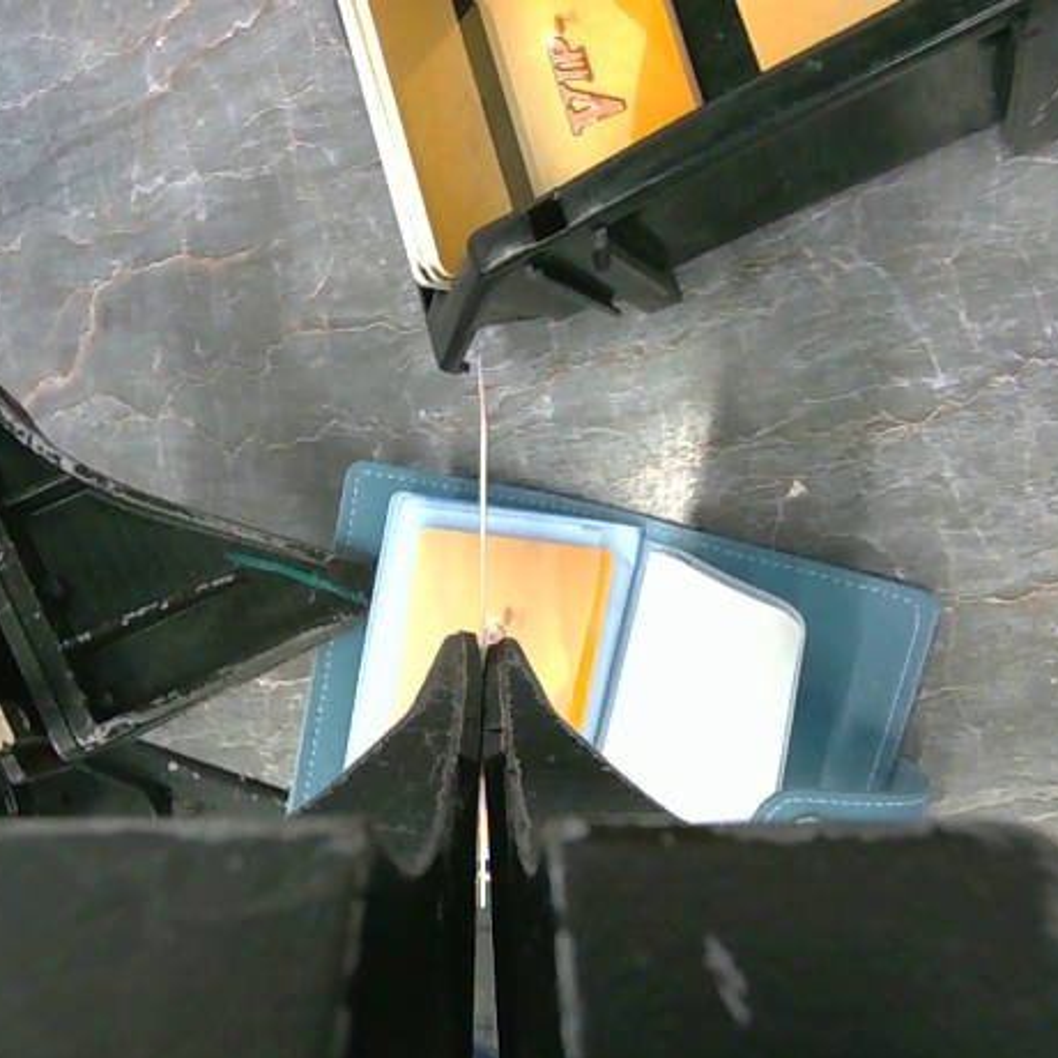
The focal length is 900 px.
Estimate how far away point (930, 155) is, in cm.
21.2
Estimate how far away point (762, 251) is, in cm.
23.1
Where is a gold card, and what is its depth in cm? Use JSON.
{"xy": [594, 70], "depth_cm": 23.6}
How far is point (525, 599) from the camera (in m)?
0.26
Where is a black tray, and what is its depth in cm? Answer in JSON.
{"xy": [937, 70], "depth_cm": 16.5}
